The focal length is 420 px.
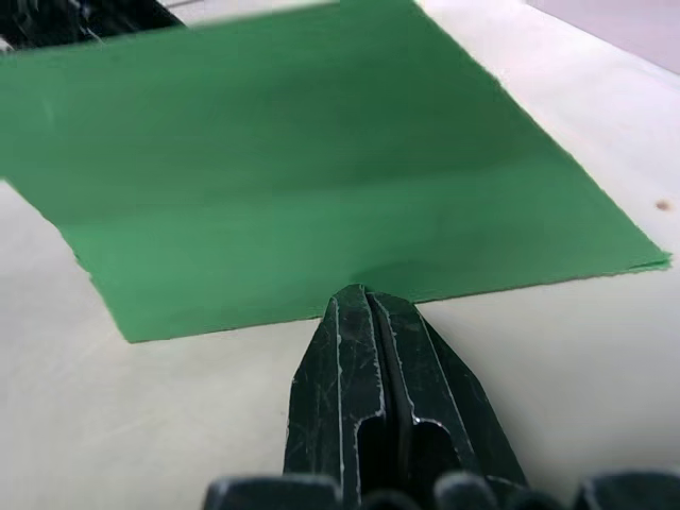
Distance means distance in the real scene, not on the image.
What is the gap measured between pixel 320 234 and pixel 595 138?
115 mm

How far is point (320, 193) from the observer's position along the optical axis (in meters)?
0.095

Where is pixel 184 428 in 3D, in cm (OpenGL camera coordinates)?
(-3.8, -4.2, -9.9)

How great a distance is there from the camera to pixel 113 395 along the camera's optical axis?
106 millimetres

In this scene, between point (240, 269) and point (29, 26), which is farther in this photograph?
point (29, 26)

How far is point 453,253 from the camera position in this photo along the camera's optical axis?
101 mm

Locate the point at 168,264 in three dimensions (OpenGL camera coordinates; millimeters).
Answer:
(-42, -3, -102)

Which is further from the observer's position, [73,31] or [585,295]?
[73,31]

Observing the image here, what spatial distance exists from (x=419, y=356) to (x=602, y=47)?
200 millimetres

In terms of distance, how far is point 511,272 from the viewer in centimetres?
10.3

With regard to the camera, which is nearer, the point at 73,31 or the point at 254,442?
the point at 254,442

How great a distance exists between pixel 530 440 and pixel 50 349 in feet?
0.415

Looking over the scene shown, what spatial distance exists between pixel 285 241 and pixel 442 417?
5.6 cm

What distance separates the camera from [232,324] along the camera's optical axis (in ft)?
0.353

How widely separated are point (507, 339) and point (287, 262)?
5.7 centimetres

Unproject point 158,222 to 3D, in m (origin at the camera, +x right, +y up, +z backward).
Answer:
(-0.042, 0.007, -0.096)

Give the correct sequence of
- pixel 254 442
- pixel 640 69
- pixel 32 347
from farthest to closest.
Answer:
pixel 640 69 → pixel 32 347 → pixel 254 442

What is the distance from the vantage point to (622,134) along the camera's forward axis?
14.9cm

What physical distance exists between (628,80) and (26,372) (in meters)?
0.242

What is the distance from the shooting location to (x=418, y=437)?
0.193ft

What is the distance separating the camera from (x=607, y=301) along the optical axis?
4.12 inches

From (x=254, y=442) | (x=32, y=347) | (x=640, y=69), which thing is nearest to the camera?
(x=254, y=442)

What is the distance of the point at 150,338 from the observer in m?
0.111
